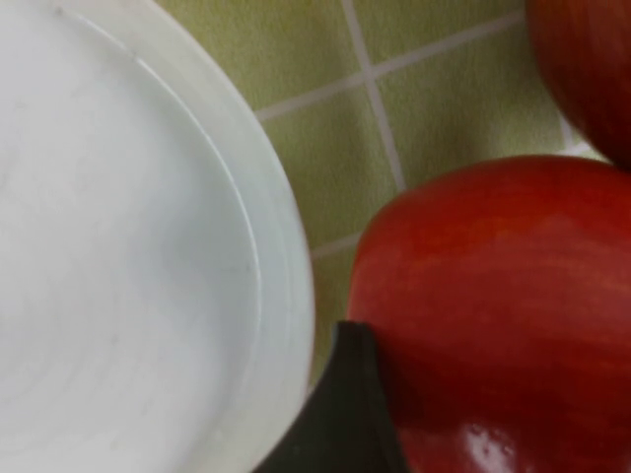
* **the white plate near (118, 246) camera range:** 15 centimeters
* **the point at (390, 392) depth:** 8 centimeters
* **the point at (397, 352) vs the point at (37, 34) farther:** the point at (37, 34)
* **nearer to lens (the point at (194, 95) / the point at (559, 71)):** the point at (559, 71)
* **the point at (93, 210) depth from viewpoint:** 15 centimeters
